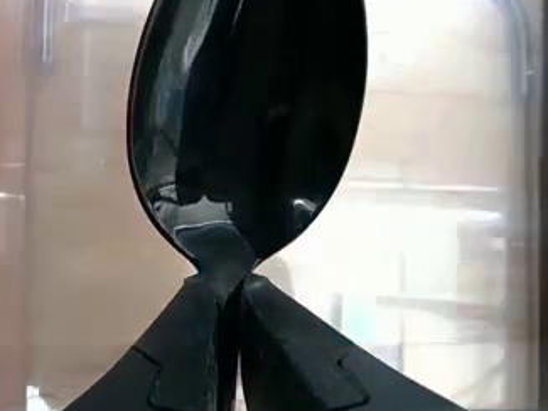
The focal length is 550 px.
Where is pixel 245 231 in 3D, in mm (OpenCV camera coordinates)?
(-6, 5, 103)

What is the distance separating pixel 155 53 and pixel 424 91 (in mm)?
102

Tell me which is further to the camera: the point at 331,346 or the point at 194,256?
the point at 194,256

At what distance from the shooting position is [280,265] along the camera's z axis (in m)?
0.156

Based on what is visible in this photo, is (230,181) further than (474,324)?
No

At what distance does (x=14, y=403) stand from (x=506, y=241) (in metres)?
0.151

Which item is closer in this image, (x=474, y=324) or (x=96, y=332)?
(x=96, y=332)

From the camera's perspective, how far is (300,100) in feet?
0.342

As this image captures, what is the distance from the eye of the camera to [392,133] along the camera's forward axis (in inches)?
6.70

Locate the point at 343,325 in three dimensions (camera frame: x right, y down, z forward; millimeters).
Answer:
(19, 35, 162)

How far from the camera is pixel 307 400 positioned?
0.066m

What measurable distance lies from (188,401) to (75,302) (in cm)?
8.5

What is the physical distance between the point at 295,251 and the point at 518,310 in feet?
0.250

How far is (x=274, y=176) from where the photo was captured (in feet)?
0.340

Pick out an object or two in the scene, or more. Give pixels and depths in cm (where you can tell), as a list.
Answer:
- black bowl [247,68]: 10.0 cm
- clear bin [322,253]

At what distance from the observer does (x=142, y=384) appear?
0.063m

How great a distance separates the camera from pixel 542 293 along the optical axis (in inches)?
7.32

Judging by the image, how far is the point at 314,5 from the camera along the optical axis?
103 millimetres
